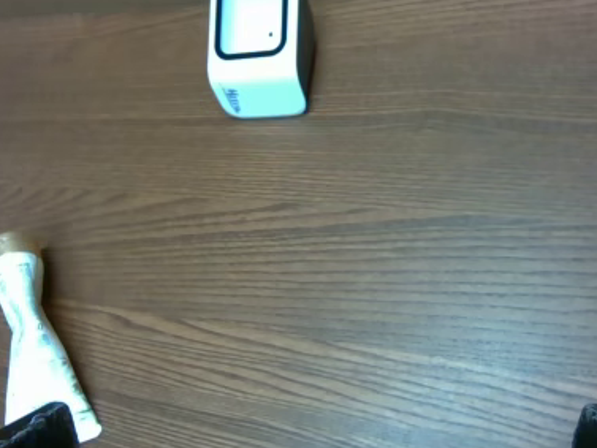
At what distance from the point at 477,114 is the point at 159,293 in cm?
33.2

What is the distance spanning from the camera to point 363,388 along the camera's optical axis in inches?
15.35

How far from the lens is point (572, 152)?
16.26 inches

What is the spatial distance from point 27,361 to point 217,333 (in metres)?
0.166

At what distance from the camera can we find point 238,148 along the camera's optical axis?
1.713 ft

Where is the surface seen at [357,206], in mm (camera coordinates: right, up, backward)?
(52, 15, -454)

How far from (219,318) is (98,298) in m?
0.133

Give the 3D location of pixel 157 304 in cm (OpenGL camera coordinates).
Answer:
(-13.0, -7.5, -47.8)

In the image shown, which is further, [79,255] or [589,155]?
[79,255]

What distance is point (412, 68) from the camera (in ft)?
1.625

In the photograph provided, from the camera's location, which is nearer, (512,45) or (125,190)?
(512,45)

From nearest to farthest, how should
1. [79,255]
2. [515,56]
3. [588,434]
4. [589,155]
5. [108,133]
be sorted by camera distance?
[588,434], [589,155], [515,56], [79,255], [108,133]

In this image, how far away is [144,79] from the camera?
604 mm

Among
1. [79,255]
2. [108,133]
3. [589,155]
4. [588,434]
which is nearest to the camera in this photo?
[588,434]

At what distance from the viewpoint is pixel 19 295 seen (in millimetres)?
470

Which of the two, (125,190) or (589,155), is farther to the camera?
(125,190)

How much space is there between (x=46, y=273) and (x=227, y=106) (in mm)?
251

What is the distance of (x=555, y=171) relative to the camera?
41.1cm

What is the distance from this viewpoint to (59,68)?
662 mm

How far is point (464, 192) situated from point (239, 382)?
0.246m

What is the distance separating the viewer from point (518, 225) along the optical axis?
0.403m

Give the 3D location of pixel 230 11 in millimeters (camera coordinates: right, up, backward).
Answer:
(-63, 198, -489)

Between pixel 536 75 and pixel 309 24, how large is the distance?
0.724ft
